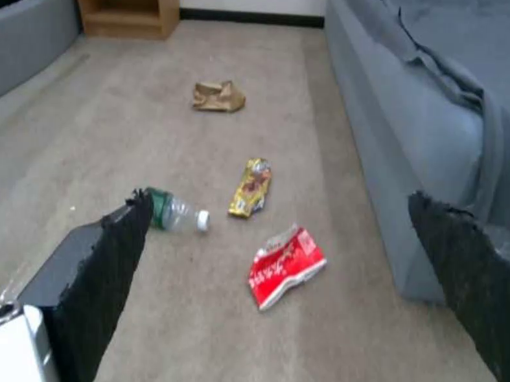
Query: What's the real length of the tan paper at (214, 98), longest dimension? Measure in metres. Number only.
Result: 0.177
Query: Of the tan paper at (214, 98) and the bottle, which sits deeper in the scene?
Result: tan paper
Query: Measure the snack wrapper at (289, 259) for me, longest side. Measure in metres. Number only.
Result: 0.155
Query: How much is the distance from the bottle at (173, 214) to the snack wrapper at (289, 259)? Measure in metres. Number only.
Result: 0.269
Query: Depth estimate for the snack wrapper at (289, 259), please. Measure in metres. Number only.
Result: 0.636
